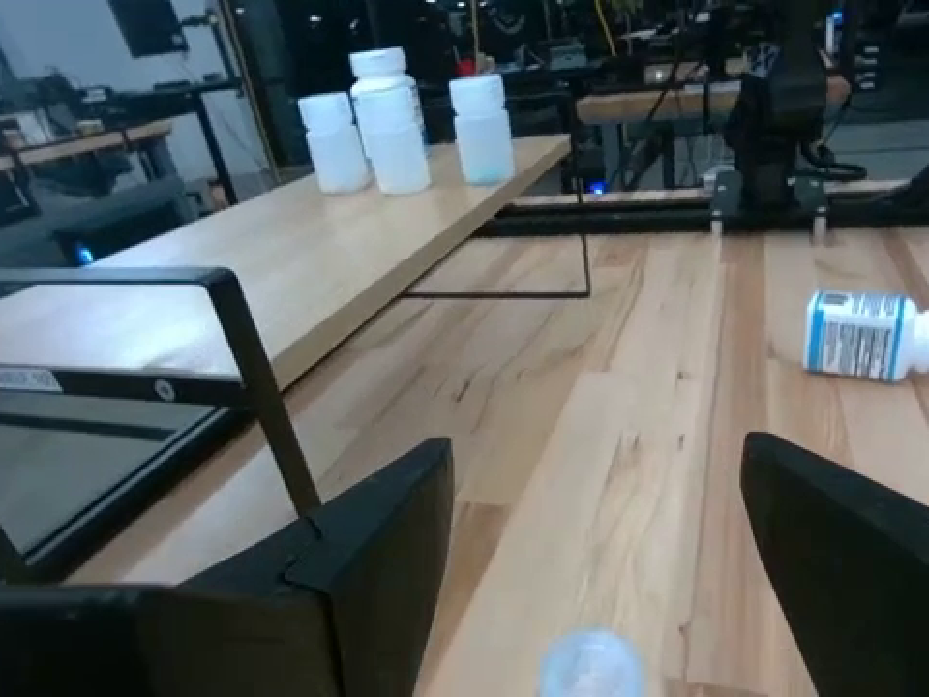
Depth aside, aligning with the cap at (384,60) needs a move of 107 millimetres to the left and 94 millimetres up.
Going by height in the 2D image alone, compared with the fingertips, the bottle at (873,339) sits higher.
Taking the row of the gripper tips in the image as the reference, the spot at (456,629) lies below it.
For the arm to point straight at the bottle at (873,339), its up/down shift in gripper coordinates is 70 millimetres down.
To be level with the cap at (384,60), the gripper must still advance 329 millimetres.
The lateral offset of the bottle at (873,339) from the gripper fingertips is 200 millimetres to the right.
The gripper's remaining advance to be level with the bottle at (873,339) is 277 millimetres.
